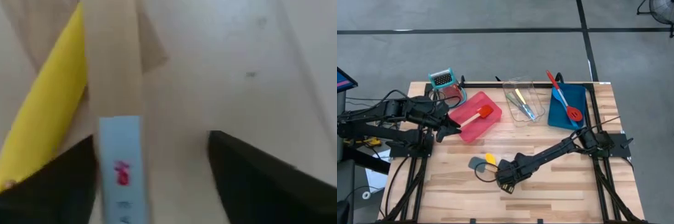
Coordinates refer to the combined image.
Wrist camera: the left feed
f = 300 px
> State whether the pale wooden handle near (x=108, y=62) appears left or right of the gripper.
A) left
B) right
A
